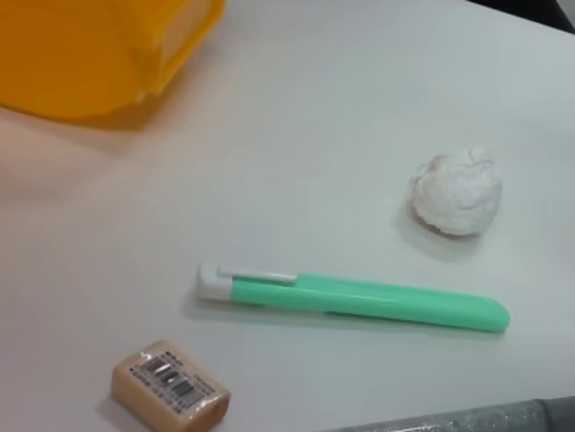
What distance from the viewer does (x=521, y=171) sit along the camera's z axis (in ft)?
1.537

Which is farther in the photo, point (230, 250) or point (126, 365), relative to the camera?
point (230, 250)

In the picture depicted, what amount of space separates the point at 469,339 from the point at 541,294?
55mm

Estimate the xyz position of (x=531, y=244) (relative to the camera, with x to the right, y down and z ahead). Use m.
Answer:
(0.116, 0.014, 0.412)

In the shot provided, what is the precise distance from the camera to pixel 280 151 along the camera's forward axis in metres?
0.432

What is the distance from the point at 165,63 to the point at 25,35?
0.060 m

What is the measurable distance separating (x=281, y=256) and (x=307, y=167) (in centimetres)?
7.5

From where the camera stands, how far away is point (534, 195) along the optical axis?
0.451 m

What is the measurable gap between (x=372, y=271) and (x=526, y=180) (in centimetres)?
13.9

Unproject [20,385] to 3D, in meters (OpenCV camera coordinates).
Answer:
(-0.084, 0.053, 0.281)

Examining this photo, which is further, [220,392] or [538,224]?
[538,224]

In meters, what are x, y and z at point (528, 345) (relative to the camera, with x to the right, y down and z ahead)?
(0.097, 0.052, 0.350)

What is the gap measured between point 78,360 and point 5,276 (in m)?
0.048

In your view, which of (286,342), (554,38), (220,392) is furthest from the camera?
(554,38)

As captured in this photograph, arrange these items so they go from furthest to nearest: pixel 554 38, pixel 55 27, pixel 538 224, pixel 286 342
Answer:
pixel 554 38
pixel 538 224
pixel 55 27
pixel 286 342

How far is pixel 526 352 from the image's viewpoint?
1.136ft

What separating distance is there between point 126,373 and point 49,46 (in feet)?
0.542

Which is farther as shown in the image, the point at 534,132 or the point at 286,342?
the point at 534,132

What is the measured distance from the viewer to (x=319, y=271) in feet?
1.179

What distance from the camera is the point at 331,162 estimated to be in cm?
43.4

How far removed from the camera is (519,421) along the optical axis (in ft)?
0.973

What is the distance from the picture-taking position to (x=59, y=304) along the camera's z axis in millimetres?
313

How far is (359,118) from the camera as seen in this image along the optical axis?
47.9 centimetres
